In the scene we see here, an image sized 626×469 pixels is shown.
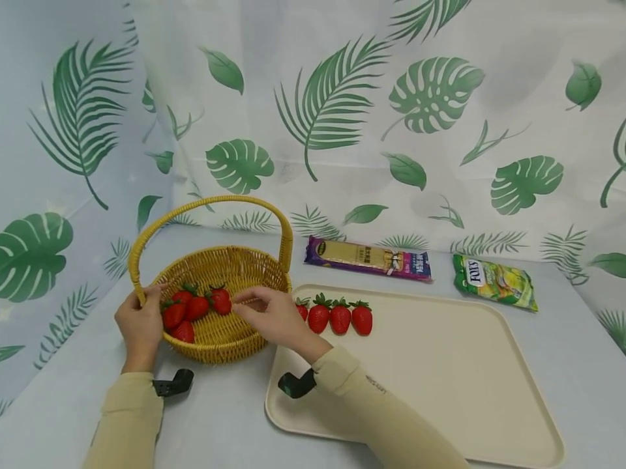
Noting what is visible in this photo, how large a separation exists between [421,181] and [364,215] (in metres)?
0.156

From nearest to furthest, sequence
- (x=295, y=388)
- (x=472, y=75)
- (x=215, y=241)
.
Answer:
(x=295, y=388), (x=472, y=75), (x=215, y=241)

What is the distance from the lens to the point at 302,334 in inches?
17.23

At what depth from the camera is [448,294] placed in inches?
26.67

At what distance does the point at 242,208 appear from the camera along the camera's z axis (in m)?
0.755

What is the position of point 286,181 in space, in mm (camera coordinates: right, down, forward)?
(-61, -133, 715)

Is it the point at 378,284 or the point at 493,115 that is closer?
the point at 493,115

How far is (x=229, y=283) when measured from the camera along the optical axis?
2.202ft

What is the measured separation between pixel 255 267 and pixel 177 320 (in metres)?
0.208

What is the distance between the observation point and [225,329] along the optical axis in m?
0.574

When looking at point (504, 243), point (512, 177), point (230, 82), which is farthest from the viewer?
point (504, 243)

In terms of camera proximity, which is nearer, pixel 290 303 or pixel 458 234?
pixel 290 303

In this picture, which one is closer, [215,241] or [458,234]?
[458,234]

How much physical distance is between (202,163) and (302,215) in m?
0.266

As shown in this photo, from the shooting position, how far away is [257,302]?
481mm

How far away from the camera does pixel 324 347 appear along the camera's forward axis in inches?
17.26

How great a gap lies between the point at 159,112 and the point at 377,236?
1.848 ft

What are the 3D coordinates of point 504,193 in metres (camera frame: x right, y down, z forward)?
(0.389, -0.092, 0.650)

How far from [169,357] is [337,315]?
1.014 feet

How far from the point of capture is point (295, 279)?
0.687 metres

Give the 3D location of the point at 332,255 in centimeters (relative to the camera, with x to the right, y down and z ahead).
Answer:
(4.6, 5.5, 74.1)

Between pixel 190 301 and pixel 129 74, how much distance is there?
0.434m

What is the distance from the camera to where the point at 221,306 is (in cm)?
59.7
